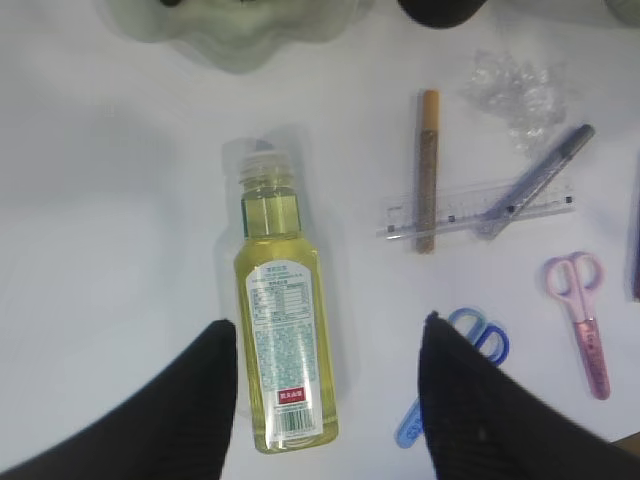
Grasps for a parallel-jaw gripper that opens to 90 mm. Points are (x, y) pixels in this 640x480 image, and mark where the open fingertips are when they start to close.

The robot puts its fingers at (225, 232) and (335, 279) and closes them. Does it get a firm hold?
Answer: Yes

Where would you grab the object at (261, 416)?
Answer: [[223, 301], [335, 286]]

